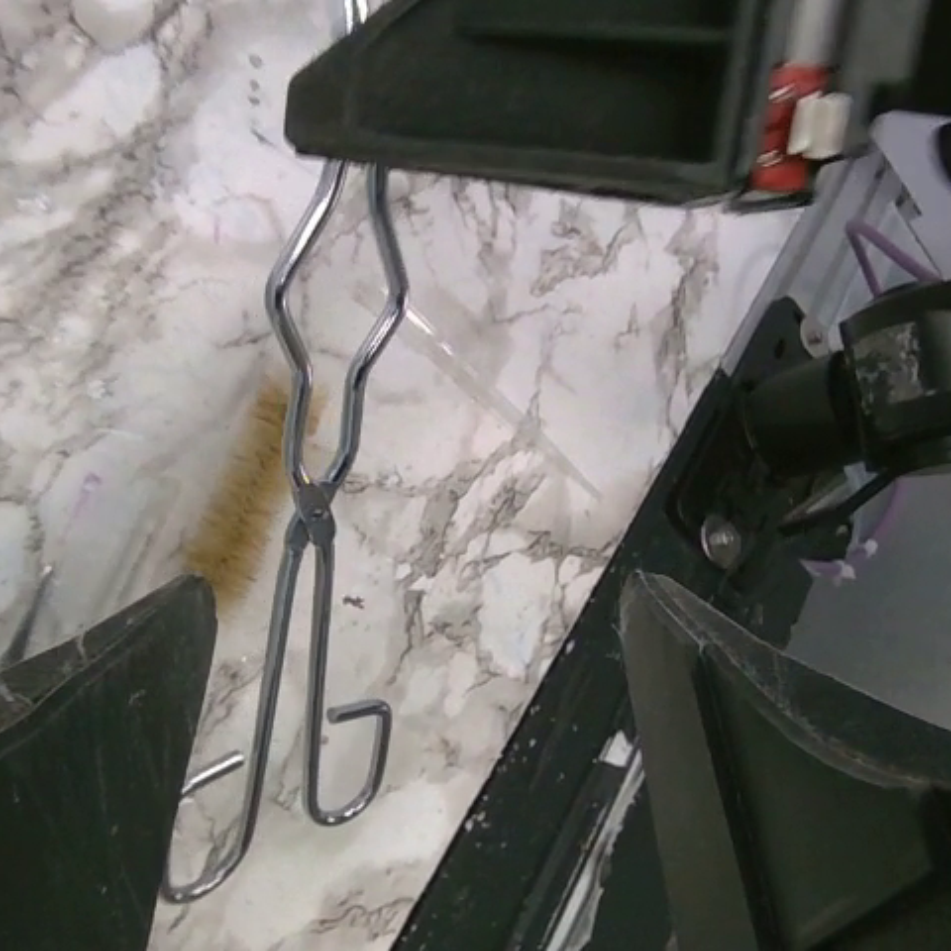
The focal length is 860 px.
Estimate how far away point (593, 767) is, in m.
0.390
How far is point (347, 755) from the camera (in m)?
0.323
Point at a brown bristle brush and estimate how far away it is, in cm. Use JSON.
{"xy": [224, 549], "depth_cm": 31.1}
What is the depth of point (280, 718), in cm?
31.1
